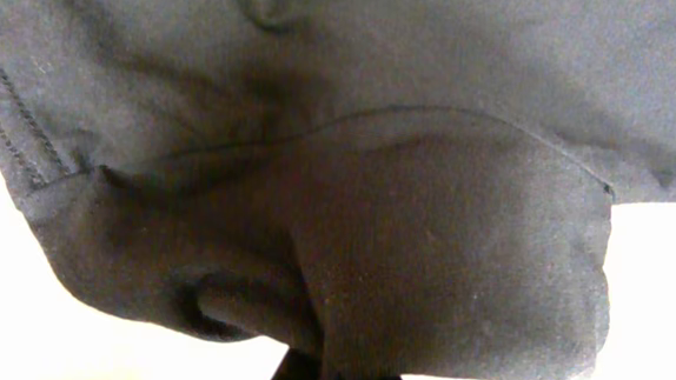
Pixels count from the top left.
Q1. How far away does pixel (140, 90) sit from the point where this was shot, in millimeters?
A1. 144 millimeters.

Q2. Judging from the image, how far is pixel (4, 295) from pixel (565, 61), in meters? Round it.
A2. 0.29 meters.

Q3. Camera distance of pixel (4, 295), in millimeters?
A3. 196 millimeters.

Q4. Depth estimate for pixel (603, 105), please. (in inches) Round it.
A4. 6 inches.

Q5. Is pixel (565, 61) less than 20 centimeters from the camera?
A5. Yes.

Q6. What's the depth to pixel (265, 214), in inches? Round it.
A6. 6 inches.

